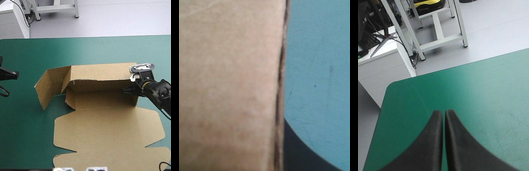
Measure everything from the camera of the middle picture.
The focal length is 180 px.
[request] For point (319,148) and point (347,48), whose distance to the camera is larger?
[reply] point (347,48)
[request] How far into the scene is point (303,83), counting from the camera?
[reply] ~10.1 inches
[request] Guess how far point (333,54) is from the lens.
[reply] ~10.7 inches
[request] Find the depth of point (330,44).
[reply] ~10.8 inches
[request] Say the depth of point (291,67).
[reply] ~10.3 inches
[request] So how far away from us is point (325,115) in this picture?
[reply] ~9.8 inches
